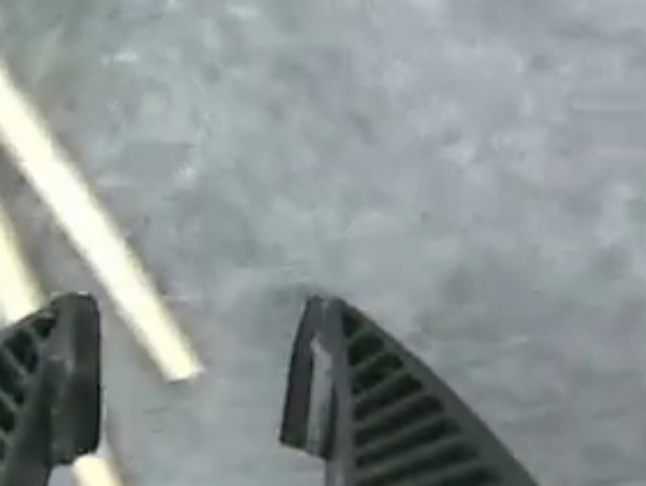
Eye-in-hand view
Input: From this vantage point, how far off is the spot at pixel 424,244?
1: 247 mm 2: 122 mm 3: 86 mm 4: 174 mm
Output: 4
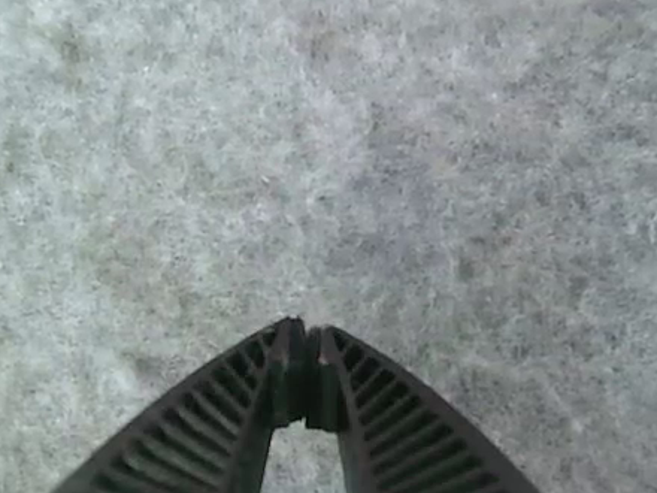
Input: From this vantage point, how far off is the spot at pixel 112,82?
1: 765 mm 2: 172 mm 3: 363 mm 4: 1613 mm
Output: 2
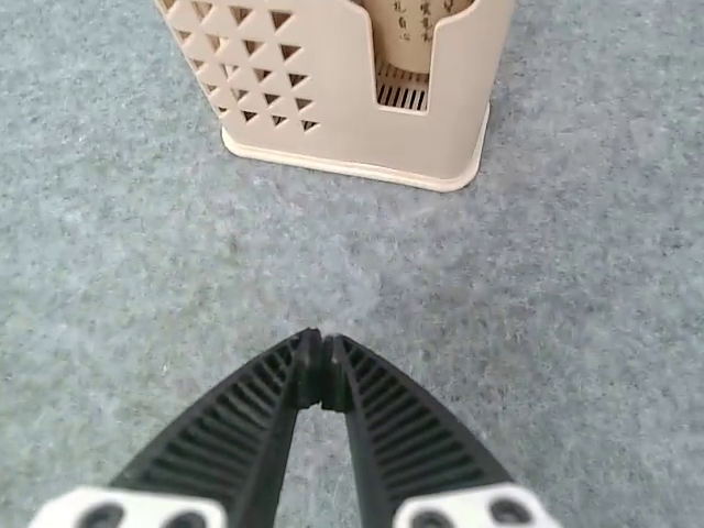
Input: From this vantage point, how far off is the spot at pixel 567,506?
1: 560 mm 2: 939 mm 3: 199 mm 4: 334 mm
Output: 3
